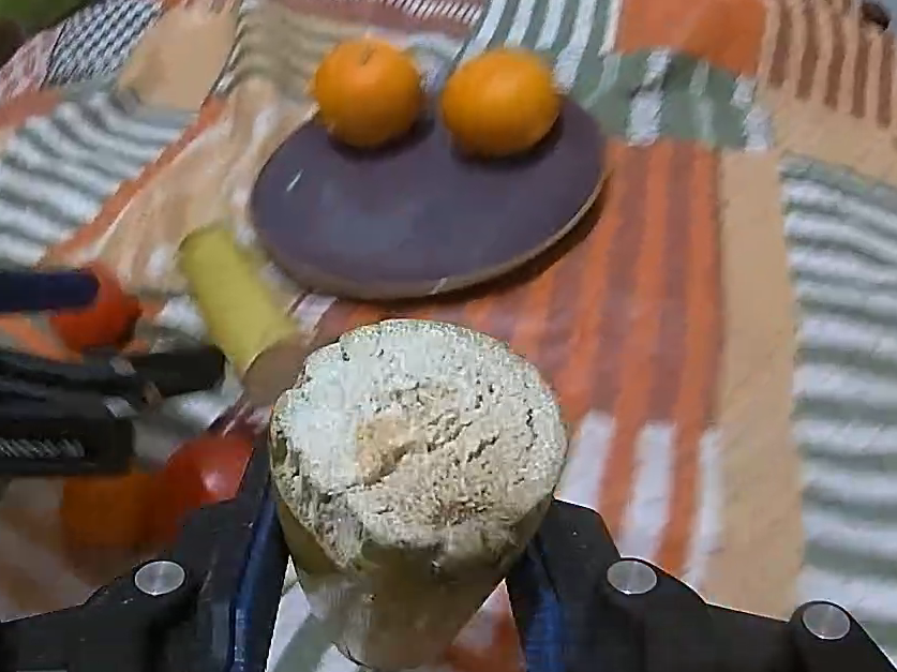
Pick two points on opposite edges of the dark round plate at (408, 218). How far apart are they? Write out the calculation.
True size ≈ 17.7 cm
Edge pixels: (252, 217), (598, 192)
Apparent size = √((598 - 252)² + (217 - 192)²) = 347 px
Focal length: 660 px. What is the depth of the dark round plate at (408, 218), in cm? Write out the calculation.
Depth = focal length · true size / apparent size = 660 · 17.7 / 347 = 33.7 cm
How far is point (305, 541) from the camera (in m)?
0.08
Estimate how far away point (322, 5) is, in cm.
49.5
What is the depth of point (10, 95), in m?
0.95
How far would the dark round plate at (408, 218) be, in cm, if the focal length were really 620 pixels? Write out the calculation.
Depth = focal length · true size / apparent size = 620 · 17.7 / 347 = 31.6 cm
